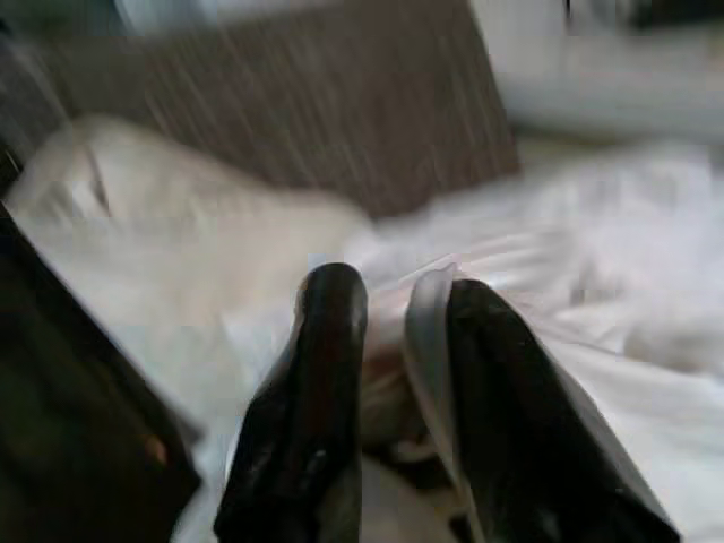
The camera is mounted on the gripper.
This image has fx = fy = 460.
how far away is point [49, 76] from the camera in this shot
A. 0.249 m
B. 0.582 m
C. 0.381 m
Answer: A.
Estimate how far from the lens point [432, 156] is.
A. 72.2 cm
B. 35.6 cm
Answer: B.
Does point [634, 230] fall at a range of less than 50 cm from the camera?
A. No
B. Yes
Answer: B.
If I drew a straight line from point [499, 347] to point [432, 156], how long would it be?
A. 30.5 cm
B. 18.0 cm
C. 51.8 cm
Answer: A.
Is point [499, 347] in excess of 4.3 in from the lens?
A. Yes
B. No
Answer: B.
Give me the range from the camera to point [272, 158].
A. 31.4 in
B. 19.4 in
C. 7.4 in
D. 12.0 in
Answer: D.
